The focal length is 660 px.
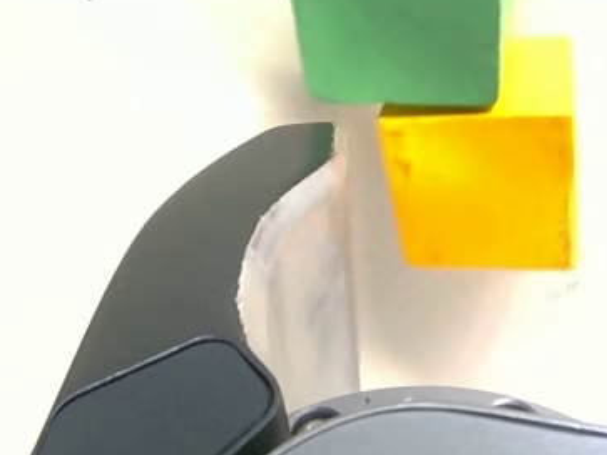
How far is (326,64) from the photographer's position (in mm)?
133

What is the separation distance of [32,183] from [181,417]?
20.0 cm

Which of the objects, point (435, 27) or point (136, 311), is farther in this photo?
point (435, 27)

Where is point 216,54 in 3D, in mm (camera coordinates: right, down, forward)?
(-25, -50, 186)

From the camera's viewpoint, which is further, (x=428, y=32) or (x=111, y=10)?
(x=111, y=10)

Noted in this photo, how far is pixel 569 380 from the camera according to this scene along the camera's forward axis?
8.69 inches

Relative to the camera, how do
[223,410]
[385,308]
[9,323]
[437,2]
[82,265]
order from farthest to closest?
[9,323] > [82,265] > [385,308] > [437,2] > [223,410]

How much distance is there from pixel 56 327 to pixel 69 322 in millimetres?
10

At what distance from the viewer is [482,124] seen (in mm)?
129

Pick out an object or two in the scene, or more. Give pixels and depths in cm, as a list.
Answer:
- yellow cube (479, 168): 13.5 cm

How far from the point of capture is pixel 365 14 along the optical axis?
0.123m

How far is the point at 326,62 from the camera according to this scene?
133 mm

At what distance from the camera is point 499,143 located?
130 mm

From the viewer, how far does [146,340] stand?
0.077 meters

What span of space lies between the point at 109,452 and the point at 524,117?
96 millimetres

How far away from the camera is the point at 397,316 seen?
0.746 feet

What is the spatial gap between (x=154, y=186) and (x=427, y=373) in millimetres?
119

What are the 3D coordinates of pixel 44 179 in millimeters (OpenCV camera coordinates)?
(-94, -18, 242)
